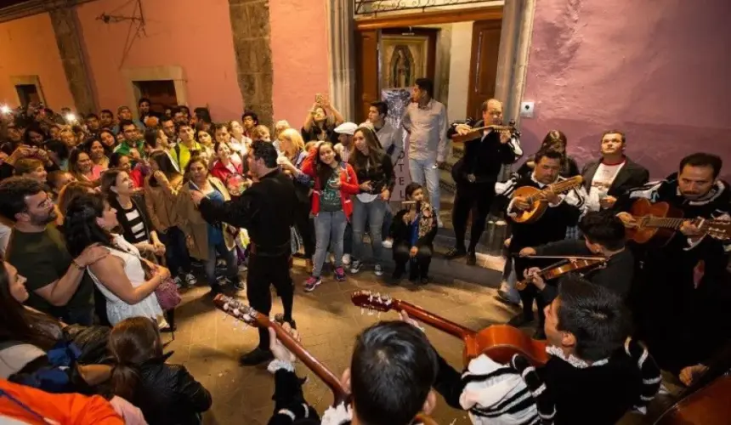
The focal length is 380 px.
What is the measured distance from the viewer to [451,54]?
955 centimetres

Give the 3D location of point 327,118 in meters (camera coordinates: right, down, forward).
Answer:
(-0.59, -1.46, 5.97)

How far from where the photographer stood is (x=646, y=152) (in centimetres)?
448

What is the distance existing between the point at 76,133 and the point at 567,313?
29.0 ft

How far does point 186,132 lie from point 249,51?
2654mm

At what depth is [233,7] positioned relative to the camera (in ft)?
23.9

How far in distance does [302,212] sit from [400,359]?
12.5 feet

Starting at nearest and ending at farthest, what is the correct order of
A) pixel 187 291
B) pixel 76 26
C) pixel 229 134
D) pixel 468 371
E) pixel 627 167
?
pixel 468 371 → pixel 627 167 → pixel 187 291 → pixel 229 134 → pixel 76 26

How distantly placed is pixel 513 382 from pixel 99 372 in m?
2.11

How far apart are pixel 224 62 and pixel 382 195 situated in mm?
5187

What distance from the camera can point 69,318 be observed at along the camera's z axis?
287cm

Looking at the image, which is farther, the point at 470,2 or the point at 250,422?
the point at 470,2

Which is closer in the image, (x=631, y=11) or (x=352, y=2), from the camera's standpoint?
(x=631, y=11)

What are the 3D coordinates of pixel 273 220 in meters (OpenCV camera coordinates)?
(-0.76, 0.07, 3.15)

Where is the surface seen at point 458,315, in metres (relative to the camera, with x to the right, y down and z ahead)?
(1.04, 1.15, 4.29)

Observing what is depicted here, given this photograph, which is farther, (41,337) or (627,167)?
(627,167)

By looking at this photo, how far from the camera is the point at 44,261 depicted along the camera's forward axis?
8.56 feet

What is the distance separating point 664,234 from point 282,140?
4219 mm

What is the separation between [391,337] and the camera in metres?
1.18

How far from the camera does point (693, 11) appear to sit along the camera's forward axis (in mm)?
3949

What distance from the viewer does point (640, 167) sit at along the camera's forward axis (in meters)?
3.86

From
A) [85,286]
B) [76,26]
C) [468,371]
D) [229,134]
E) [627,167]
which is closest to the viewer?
[468,371]

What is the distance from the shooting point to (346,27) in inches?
249
